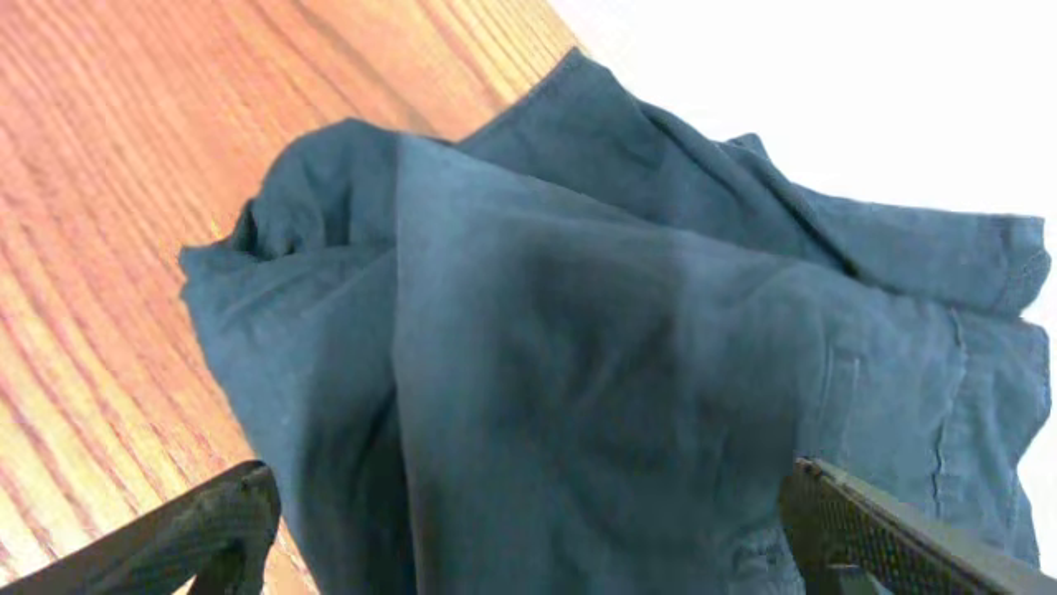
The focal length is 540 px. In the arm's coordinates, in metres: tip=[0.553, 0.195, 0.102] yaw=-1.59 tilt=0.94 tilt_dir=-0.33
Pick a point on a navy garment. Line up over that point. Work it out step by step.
Navy garment: pixel (628, 331)
Where the gripper would land: (397, 514)
Error right in the image ≈ 0.093 m
Error up in the image ≈ 0.081 m
Image right, in the arm's axes = (cos(yaw), sin(yaw)) = (cos(-1.59), sin(-1.59)) = (-0.019, -1.000)
Image up, in the arm's axes = (-sin(yaw), cos(yaw)) = (1.000, -0.019)
Move = error right * image right + error up * image up = 0.093 * (-0.019, -1.000) + 0.081 * (1.000, -0.019) = (0.079, -0.095) m
New position = tip + move = (0.553, 0.195) + (0.079, -0.095) = (0.632, 0.100) m
Length of the move = sqrt(0.079^2 + (-0.095)^2) = 0.124 m
Lined up before moving (within 0.02 m)? 0.124 >= 0.02, so no
